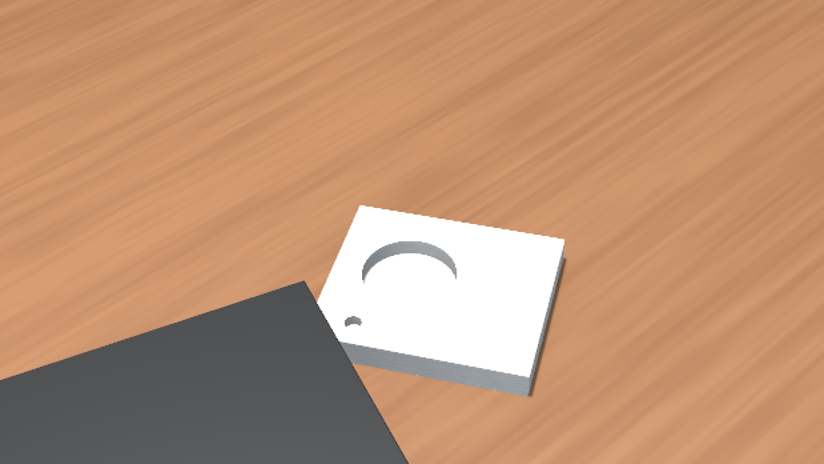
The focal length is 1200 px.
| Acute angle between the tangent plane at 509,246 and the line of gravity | 90 degrees |
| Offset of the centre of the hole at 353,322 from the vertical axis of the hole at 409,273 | 1 inch |
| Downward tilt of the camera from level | 43 degrees |
